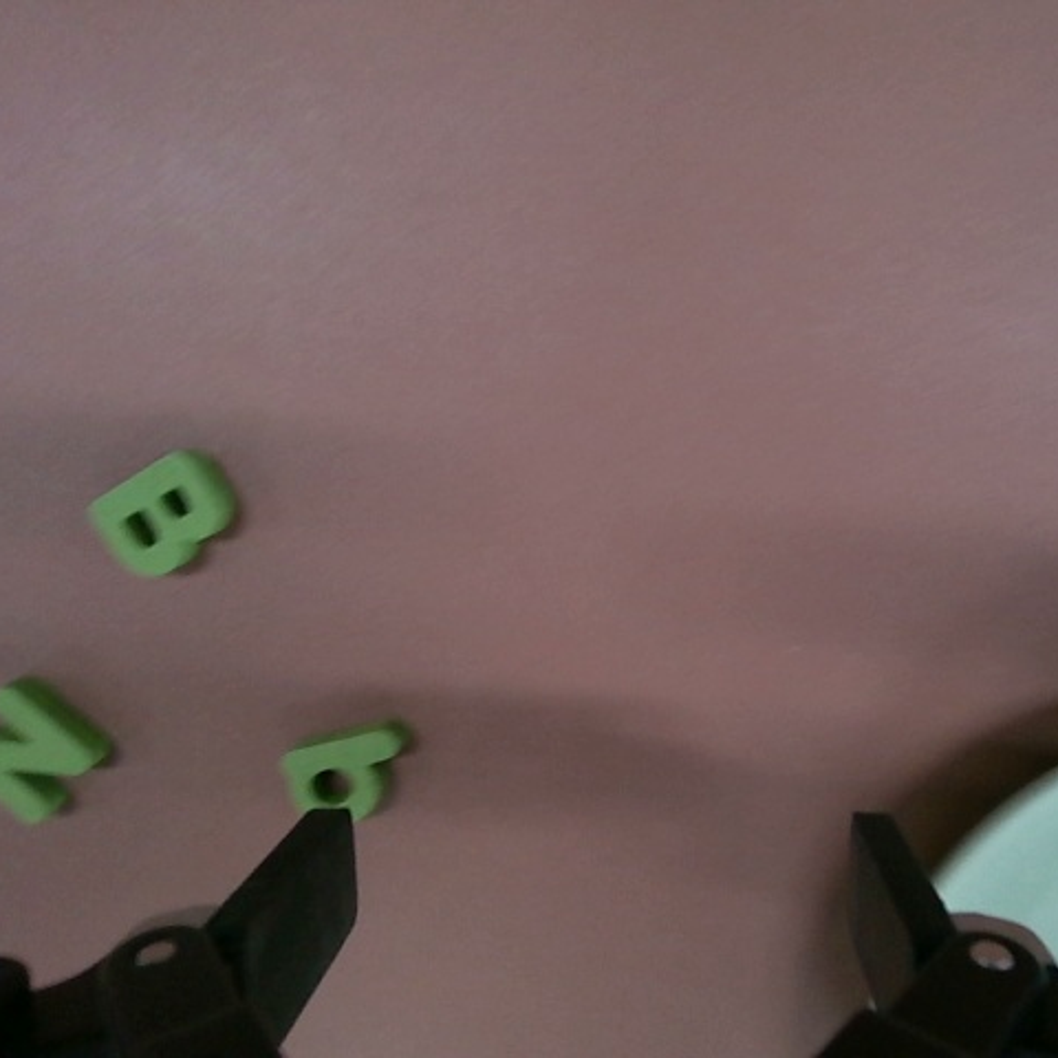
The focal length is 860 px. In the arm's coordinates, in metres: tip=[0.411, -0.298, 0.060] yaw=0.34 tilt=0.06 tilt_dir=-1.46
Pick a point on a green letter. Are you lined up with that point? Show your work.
Green letter: pixel (155, 519)
Going straight down, the gripper lands at: (620, 731)
Gap right in the image ≈ -0.116 m
Gap up in the image ≈ 0.061 m
Image right, in the arm's axes = (cos(yaw), sin(yaw)) = (cos(0.34), sin(0.34)) = (0.943, 0.333)
Image up, in the arm's axes = (-sin(yaw), cos(yaw)) = (-0.333, 0.943)
Move = gap right * image right + gap up * image up = -0.116 * (0.943, 0.333) + 0.061 * (-0.333, 0.943) = (-0.130, 0.019) m
Goal = tip + move = (0.411, -0.298) + (-0.130, 0.019) = (0.281, -0.279) m
Distance to move = sqrt((-0.130)^2 + 0.019^2) = 0.131 m
Lined up (within 0.02 m)? 0.131 >= 0.02, so no
